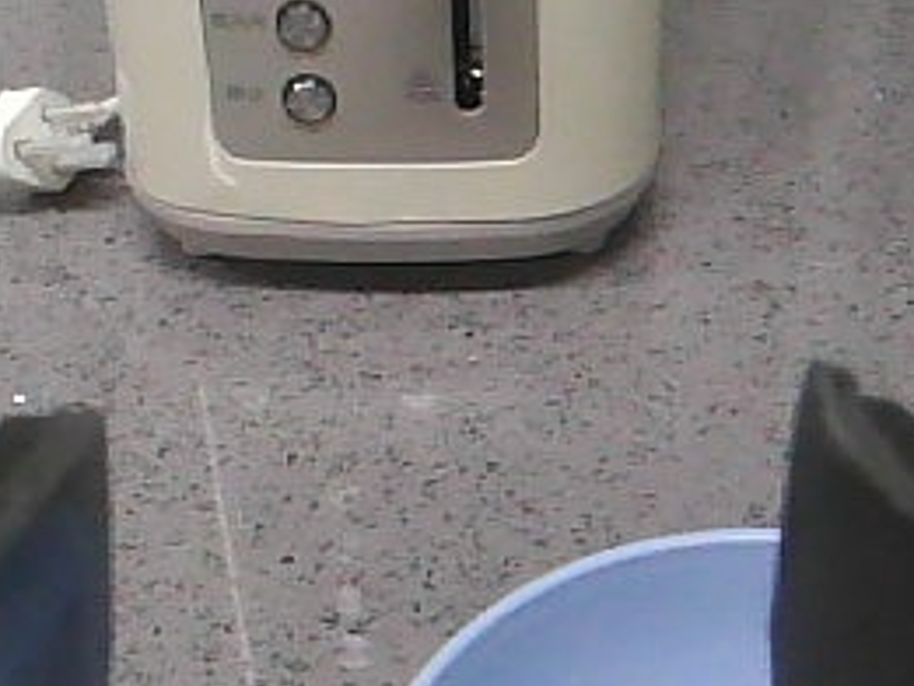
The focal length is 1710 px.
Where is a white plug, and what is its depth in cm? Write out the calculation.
Pixel: (29, 141)
Endpoints: (40, 89), (40, 190)
Apparent span = 190 − 89 = 101 px
True span ≈ 3.0 cm
Distance = focal length × true span ÷ apparent span = 1710 × 3.0 ÷ 101 = 50.8 cm
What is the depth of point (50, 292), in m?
0.475
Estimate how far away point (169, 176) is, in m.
0.455
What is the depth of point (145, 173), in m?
0.460
